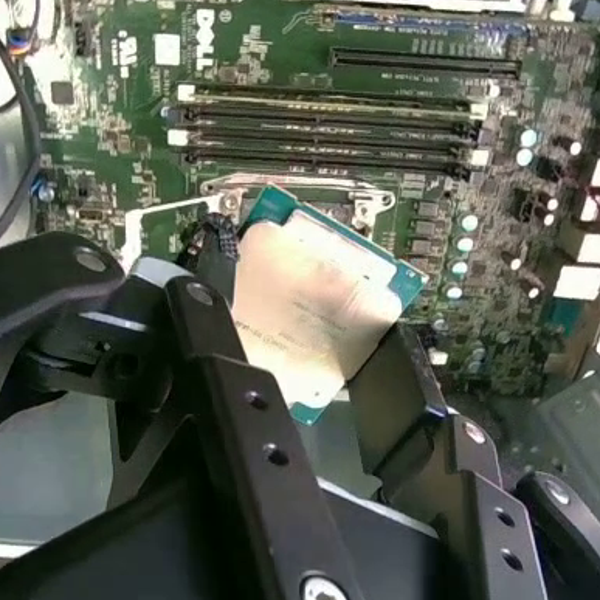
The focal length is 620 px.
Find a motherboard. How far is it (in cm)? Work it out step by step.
Position in the image: (422, 110)
Edge pixels: (44, 187), (568, 187)
Size in pixels = 568 − 44 = 524 px
Actual size ≈ 27.7 cm
Depth = focal length × actual size / size in pixels = 620 × 27.7 / 524 = 32.8 cm
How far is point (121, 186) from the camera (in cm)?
32.8
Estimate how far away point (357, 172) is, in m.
0.321
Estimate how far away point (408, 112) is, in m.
0.303
